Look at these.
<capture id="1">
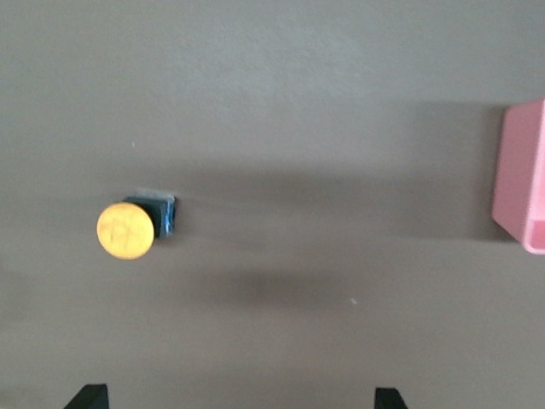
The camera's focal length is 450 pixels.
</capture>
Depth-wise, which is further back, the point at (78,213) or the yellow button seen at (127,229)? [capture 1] Probably the point at (78,213).
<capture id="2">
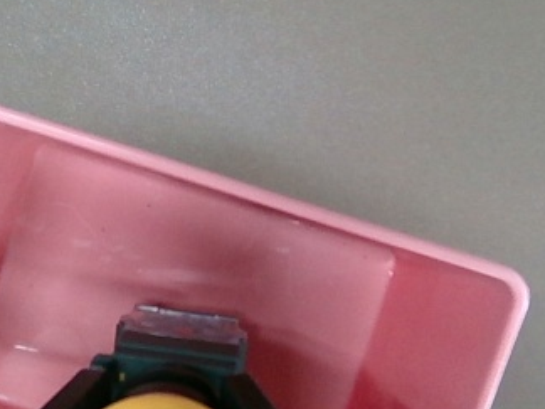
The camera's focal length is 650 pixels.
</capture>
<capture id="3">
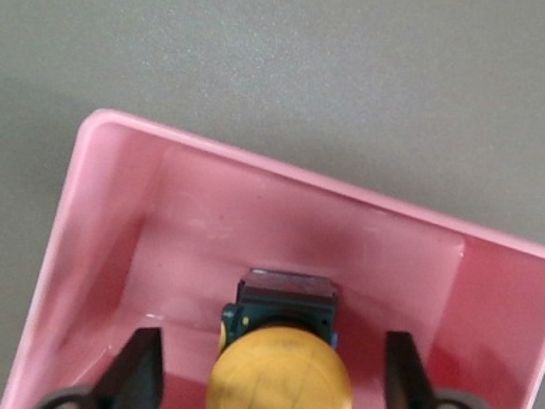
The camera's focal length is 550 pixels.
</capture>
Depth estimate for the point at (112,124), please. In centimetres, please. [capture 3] 15.0 centimeters from the camera.
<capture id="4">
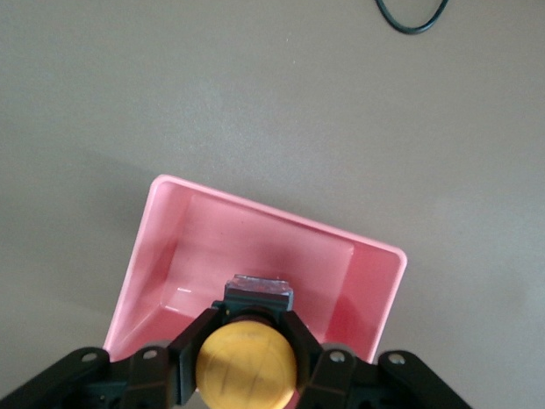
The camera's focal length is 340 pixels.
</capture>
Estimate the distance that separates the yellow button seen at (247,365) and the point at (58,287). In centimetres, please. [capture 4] About 19.4 centimeters apart.
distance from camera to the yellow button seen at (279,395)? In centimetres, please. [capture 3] About 14.4 centimeters from the camera.
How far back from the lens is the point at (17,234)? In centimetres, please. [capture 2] Estimated at 20.9 centimeters.
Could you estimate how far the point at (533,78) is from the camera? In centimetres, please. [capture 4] 25.1 centimeters, roughly.
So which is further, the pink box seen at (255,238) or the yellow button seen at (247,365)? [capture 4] The pink box sits farther back.
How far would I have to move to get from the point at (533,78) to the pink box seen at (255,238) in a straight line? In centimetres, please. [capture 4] About 24.0 centimeters.
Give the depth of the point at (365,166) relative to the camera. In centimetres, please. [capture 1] The camera is 37.1 centimeters from the point at (365,166).
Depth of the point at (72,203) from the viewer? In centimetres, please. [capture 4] About 24.6 centimeters from the camera.
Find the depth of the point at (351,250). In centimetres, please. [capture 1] I'd say 38.4 centimeters.
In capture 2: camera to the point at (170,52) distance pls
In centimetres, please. It's roughly 21.0 centimeters from the lens.
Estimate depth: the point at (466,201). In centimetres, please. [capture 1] I'd say 37.4 centimeters.
